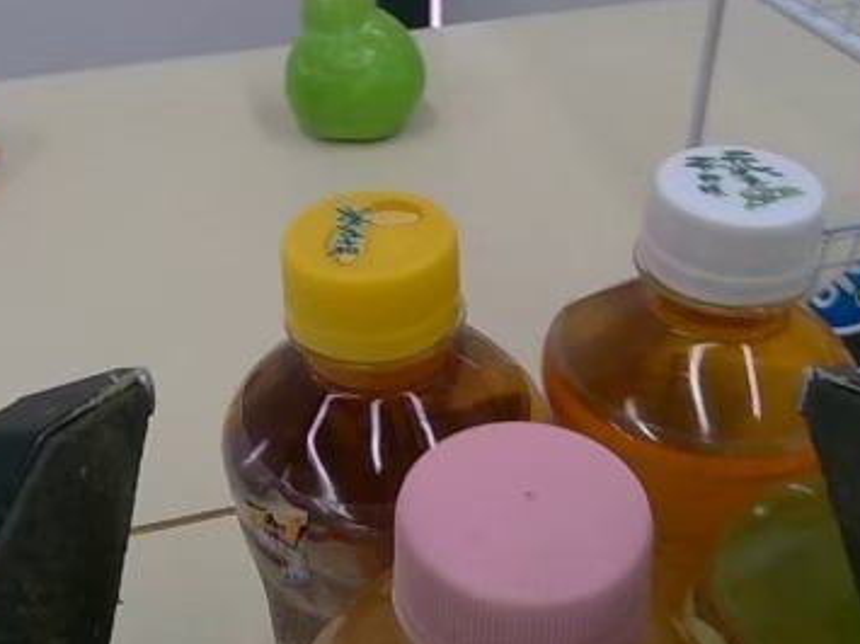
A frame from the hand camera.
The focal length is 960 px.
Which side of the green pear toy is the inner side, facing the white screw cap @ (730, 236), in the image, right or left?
right
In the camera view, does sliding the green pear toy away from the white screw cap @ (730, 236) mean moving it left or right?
left
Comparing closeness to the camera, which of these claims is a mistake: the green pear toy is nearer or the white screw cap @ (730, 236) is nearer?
the green pear toy is nearer
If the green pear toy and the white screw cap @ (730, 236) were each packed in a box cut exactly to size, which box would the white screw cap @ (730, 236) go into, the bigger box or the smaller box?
the smaller box
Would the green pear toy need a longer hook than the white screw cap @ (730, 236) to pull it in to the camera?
yes
